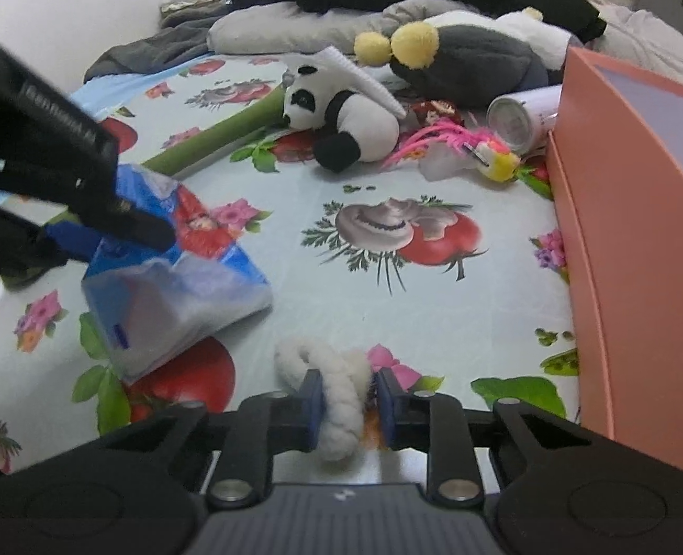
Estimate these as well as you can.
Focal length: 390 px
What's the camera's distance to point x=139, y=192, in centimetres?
I'd estimate 21.7 centimetres.
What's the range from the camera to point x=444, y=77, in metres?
About 0.351 metres.
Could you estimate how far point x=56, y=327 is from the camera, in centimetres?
I'd estimate 22.3 centimetres.
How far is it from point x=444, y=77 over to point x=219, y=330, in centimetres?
The distance is about 32.3 centimetres.
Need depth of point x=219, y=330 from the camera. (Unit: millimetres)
Roughly 216 millimetres.
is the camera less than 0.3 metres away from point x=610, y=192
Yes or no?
yes
